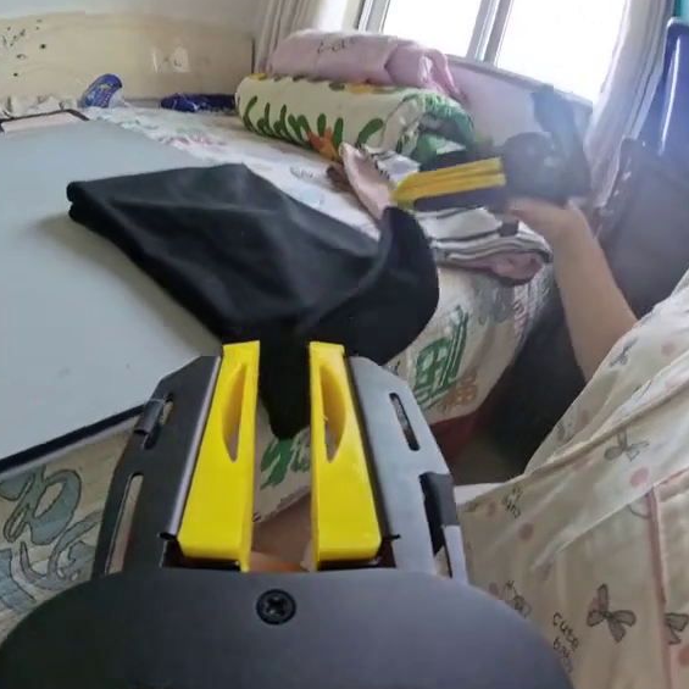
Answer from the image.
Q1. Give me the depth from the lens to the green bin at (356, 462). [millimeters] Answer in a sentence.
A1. I don't see a green bin.

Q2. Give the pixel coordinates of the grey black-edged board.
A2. (24, 314)

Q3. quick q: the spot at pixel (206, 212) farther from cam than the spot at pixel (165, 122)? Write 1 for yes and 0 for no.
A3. 0

